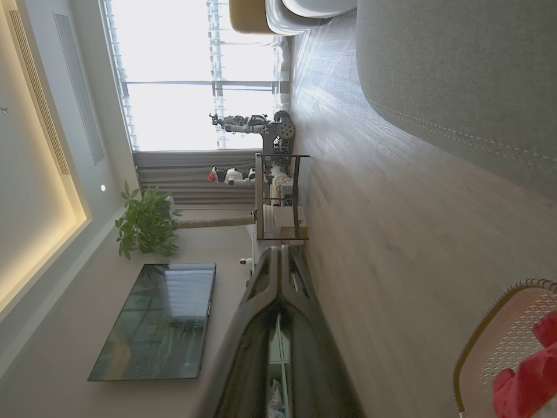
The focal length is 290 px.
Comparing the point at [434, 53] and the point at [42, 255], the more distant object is the point at [42, 255].
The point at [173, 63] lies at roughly 12ft from the camera.
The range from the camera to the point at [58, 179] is 11ft.
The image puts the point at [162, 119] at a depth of 13ft.
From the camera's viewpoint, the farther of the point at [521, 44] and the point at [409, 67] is the point at [409, 67].
